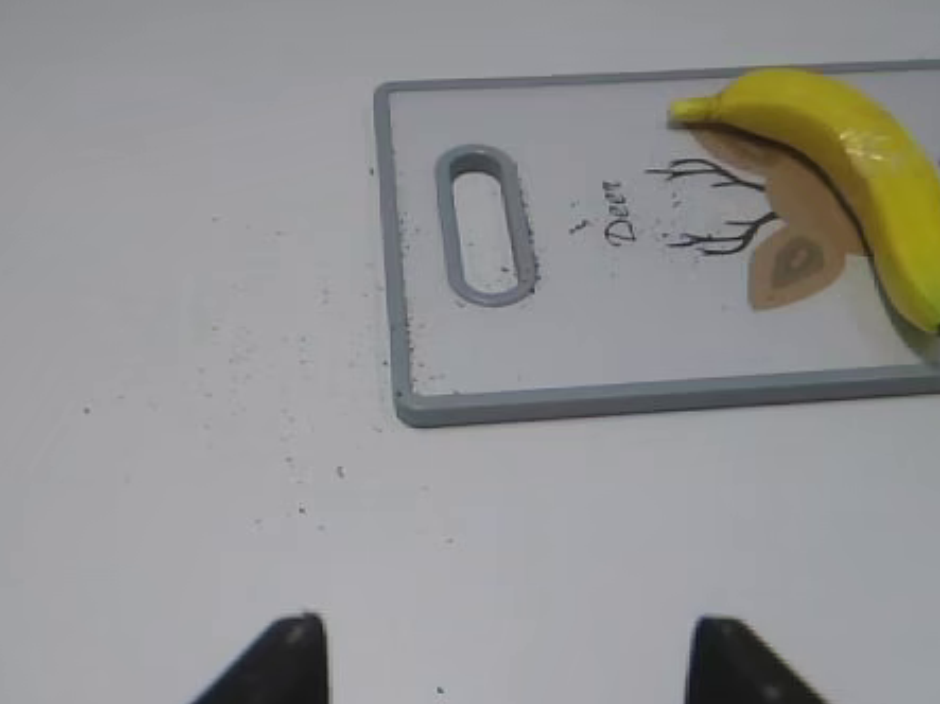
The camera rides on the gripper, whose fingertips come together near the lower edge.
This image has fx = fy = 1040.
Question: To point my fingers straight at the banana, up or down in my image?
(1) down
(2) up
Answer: (2) up

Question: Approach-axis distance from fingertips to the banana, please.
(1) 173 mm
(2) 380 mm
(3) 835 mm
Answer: (2) 380 mm

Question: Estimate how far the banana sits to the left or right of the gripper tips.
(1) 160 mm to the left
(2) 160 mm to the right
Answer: (2) 160 mm to the right

